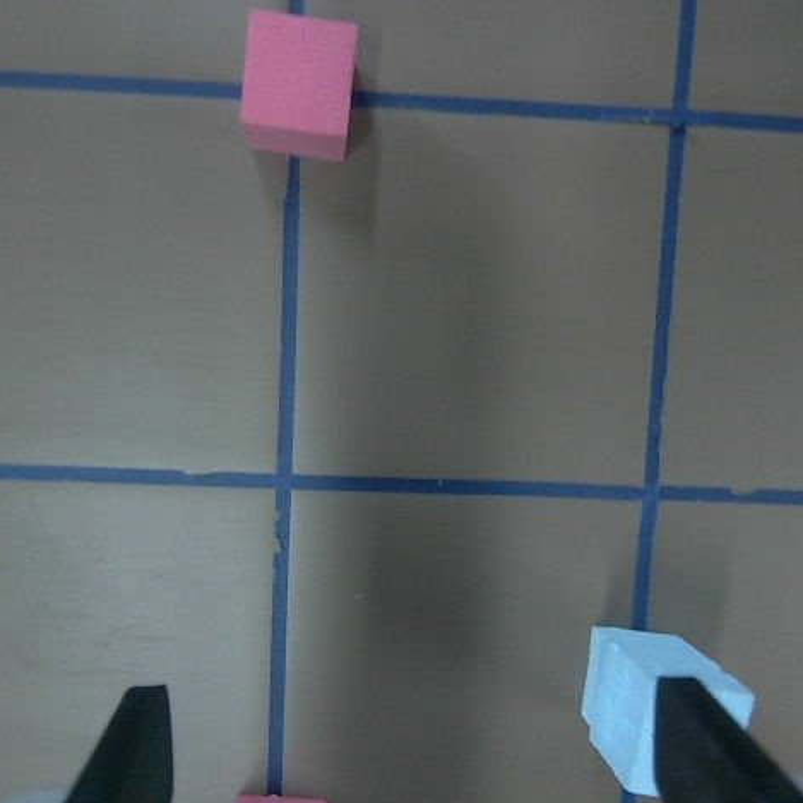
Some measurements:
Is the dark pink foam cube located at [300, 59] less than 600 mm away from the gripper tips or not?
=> Yes
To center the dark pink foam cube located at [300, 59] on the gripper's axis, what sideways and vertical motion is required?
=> Left by 39 mm, then up by 218 mm
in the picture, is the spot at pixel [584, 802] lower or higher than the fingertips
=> Lower
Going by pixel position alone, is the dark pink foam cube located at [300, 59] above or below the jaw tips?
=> Above
